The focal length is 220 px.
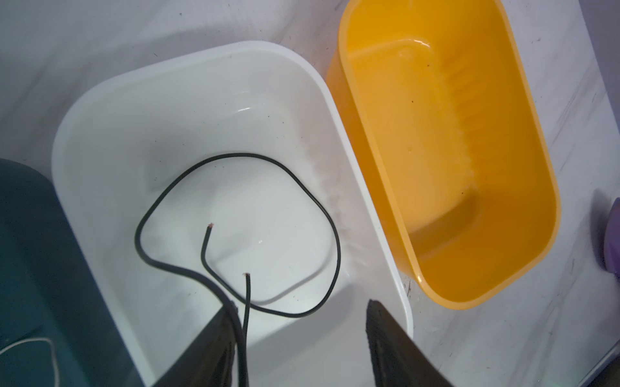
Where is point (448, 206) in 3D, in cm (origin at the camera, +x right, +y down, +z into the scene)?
(16.1, 1.7, 24.4)

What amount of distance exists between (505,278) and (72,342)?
295mm

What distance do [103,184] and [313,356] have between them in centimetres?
21.0

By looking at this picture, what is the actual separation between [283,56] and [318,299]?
192mm

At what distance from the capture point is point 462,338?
0.810 ft

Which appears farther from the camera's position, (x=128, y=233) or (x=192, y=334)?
(x=192, y=334)

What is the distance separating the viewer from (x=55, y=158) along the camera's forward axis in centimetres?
11.2

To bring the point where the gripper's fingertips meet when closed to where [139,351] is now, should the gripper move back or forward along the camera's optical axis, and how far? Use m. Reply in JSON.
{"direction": "forward", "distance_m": 0.023}

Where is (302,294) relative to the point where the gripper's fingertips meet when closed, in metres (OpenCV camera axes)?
(-0.001, 0.040, 0.110)

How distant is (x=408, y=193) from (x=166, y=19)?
272 millimetres

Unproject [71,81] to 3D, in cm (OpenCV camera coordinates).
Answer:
(-18.1, -7.9, 16.9)

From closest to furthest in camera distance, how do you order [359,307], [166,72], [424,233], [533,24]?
[166,72] → [359,307] → [424,233] → [533,24]

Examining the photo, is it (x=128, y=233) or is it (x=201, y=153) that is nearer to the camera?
(x=128, y=233)

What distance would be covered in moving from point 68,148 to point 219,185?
0.298 feet

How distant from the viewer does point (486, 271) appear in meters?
0.19

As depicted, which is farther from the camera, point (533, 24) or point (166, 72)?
point (533, 24)

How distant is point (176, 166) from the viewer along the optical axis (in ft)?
0.59

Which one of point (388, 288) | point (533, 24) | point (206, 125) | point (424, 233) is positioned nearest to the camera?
point (388, 288)

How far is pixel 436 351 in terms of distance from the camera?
0.783 ft

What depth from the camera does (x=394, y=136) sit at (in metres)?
0.23

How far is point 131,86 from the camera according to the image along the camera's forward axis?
12.4 centimetres

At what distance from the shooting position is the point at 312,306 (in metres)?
0.21

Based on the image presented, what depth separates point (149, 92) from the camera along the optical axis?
0.13 metres

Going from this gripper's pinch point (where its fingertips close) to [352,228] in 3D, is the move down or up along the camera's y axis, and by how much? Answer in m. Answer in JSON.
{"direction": "up", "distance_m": 0.021}

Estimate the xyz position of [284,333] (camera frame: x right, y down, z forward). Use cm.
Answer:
(-1.8, 12.2, 19.9)

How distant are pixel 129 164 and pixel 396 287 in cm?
21.1

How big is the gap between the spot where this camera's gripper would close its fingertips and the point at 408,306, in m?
0.10
